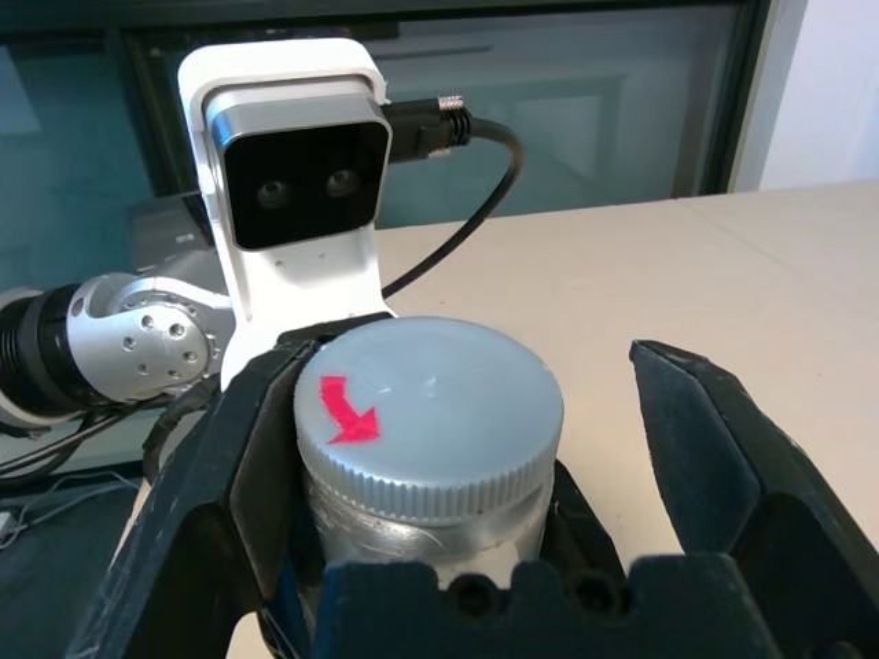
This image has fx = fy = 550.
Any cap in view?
yep

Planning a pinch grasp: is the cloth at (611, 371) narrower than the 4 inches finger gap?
not in view

